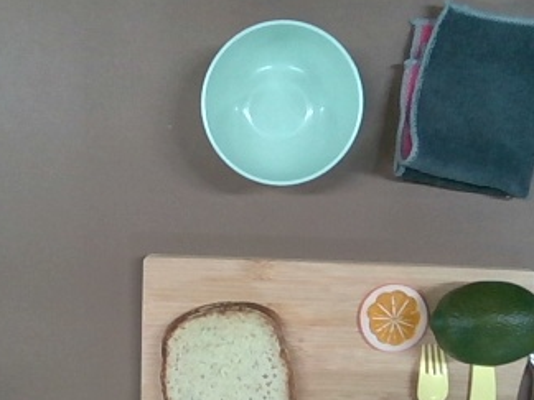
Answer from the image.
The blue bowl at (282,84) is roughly 5 in across.
